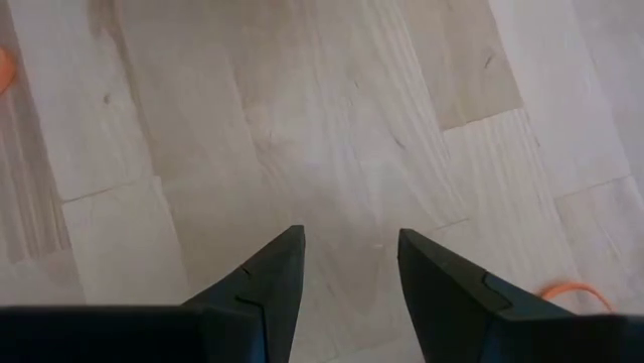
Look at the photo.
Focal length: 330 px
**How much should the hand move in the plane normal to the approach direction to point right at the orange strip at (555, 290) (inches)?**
4.2 to the right, 2.1 down

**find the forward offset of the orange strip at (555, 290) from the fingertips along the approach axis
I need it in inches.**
1.5

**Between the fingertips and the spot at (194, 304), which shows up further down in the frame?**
the spot at (194, 304)

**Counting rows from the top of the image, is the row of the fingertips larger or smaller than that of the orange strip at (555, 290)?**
smaller

